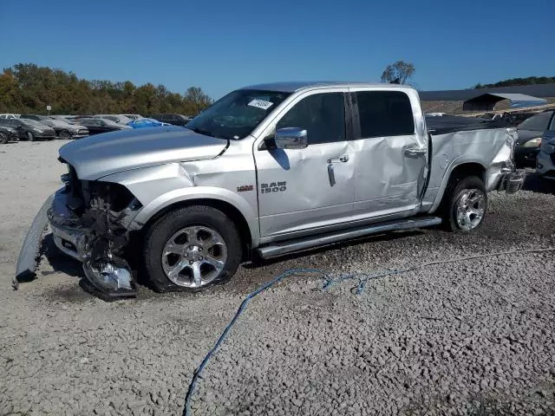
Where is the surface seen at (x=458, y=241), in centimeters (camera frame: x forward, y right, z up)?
(575, 226, -42)

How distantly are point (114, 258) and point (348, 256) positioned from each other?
8.20 feet

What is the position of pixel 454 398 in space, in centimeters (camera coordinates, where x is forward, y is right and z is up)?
(279, 108, -116)

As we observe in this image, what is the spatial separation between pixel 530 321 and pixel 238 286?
8.26 ft

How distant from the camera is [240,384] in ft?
9.57

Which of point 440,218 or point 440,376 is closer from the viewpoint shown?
point 440,376

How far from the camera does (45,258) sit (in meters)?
4.97

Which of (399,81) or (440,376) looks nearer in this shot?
(440,376)

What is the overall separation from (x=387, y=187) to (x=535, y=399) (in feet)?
8.85

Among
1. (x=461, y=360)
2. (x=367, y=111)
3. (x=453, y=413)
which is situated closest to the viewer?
(x=453, y=413)

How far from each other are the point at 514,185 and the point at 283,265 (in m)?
3.61

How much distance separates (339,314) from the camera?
383 centimetres

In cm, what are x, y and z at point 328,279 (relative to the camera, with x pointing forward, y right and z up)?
(450, 50, -70)

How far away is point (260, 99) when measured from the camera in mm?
4781

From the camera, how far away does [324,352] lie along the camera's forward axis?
327 centimetres

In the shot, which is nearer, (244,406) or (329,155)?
(244,406)

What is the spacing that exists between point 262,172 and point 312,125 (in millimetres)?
795

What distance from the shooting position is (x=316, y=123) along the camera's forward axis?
4.64 m

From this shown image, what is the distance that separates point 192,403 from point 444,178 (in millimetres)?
4115

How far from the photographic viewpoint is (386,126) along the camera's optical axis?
16.6 ft

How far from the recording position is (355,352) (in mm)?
3275

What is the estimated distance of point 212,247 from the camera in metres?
4.22

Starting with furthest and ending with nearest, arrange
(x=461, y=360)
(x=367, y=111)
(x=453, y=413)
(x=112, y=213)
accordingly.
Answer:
1. (x=367, y=111)
2. (x=112, y=213)
3. (x=461, y=360)
4. (x=453, y=413)
